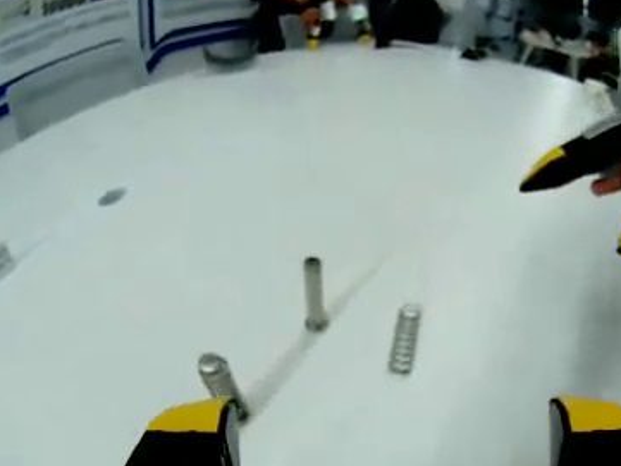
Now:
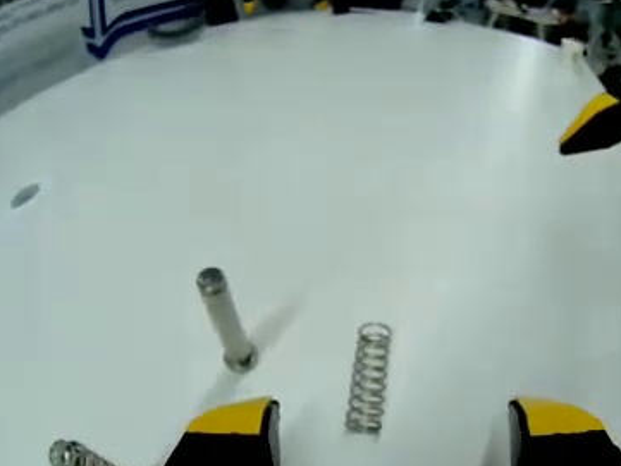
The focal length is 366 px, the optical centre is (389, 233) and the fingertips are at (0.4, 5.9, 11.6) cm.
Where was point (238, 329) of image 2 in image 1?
[320, 300]
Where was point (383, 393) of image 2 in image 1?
[412, 356]
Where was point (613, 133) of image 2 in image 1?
[564, 176]
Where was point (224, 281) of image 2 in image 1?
[319, 265]
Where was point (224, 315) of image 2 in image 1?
[314, 289]
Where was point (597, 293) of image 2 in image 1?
[578, 297]
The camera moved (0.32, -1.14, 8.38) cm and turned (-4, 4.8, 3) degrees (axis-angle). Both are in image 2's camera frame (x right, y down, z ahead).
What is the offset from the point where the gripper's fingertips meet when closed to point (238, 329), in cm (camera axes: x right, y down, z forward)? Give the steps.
Same point in image 1: (320, 300)
Lens distortion: too large to triangulate
Estimated depth ≈ 13.9 cm
Right of the camera ≈ -6.3 cm
Down from the camera ≈ 4.0 cm
Offset = (right, down, depth) - fingertips = (-6.3, 4.0, 13.9) - (0.4, 5.9, 11.6) = (-6.7, -1.9, 2.3) cm
Between the fingers? no
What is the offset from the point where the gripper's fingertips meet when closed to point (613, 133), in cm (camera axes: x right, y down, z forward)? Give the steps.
Same point in image 1: (564, 176)
Lens distortion: too large to triangulate
Estimated depth ≈ 17.1 cm
Right of the camera ≈ 12.5 cm
Down from the camera ≈ -5.6 cm
Offset = (right, down, depth) - fingertips = (12.5, -5.6, 17.1) - (0.4, 5.9, 11.6) = (12.1, -11.5, 5.5) cm
Between the fingers? no
